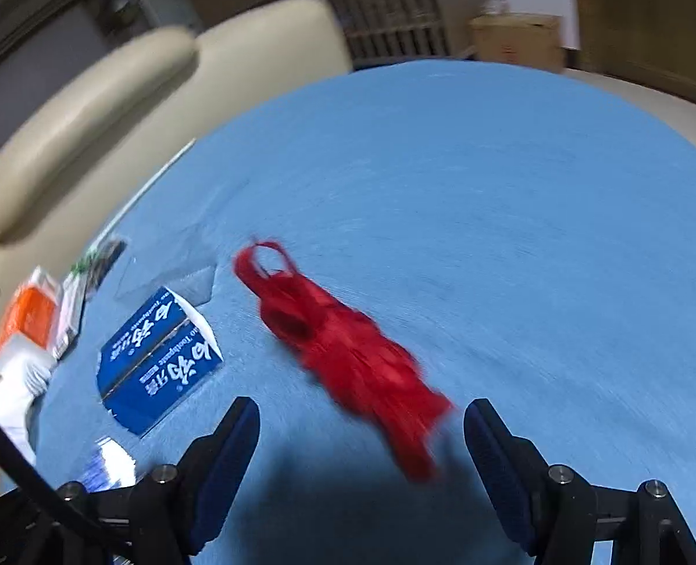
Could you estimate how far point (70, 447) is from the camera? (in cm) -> 21.9 cm.
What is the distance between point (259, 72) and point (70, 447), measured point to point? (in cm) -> Estimated: 70.5 cm.
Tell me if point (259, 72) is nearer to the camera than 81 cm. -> yes
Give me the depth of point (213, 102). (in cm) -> Estimated at 58.8 cm.
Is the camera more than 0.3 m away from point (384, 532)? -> no
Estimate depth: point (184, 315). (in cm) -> Maybe 20.4 cm.
